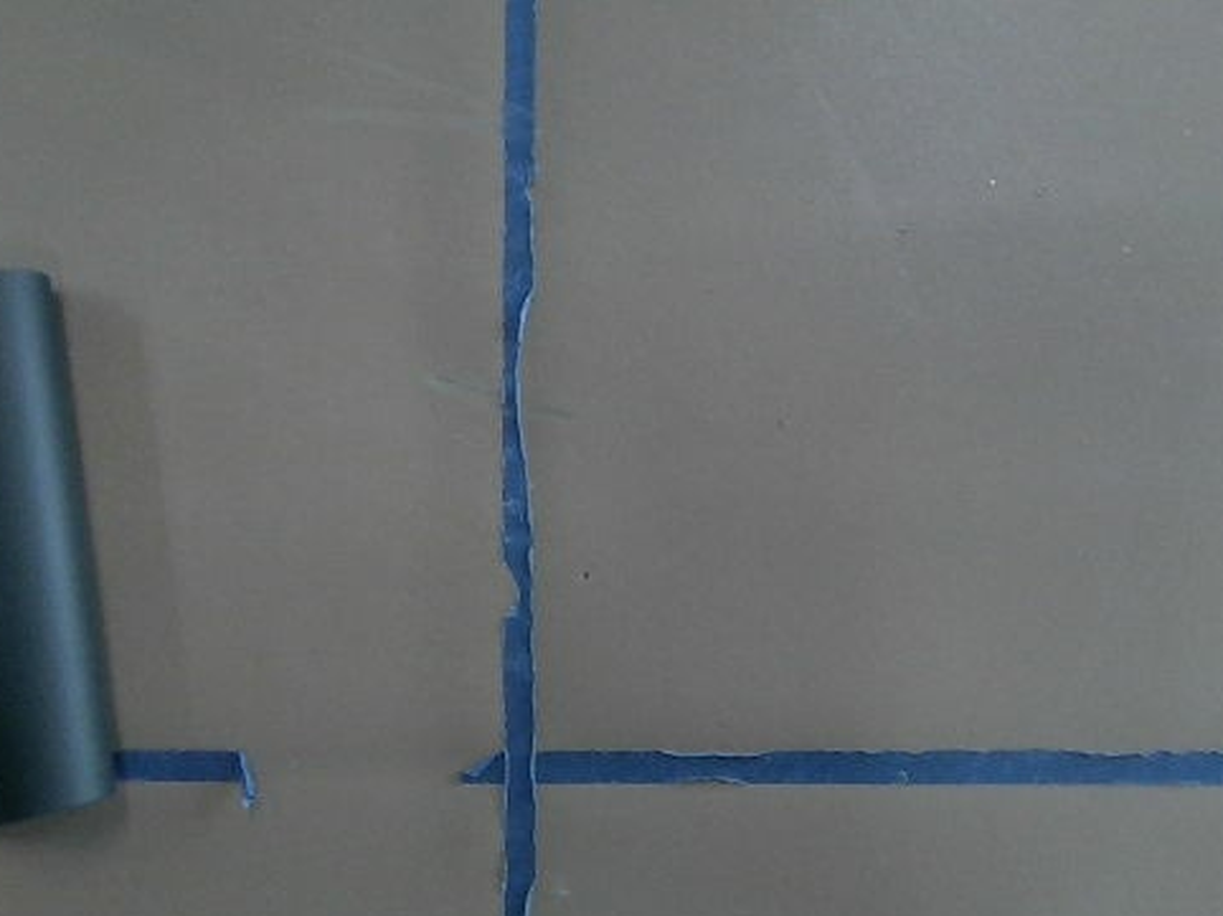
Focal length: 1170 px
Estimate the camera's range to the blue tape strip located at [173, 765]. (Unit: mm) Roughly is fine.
around 372 mm
